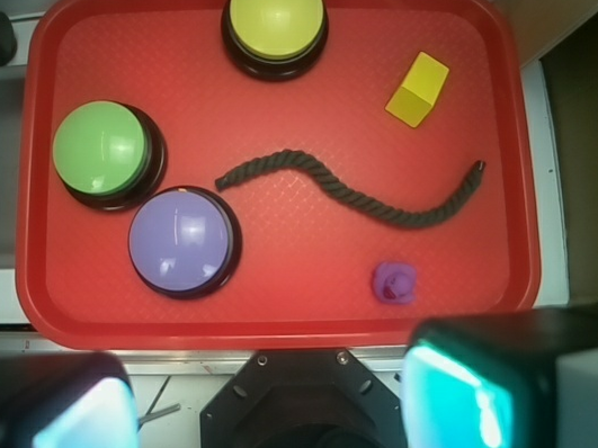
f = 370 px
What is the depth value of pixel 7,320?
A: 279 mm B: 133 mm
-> A
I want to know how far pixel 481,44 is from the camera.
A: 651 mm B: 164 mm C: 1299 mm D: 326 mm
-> D
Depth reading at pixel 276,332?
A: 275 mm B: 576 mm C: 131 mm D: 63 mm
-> A
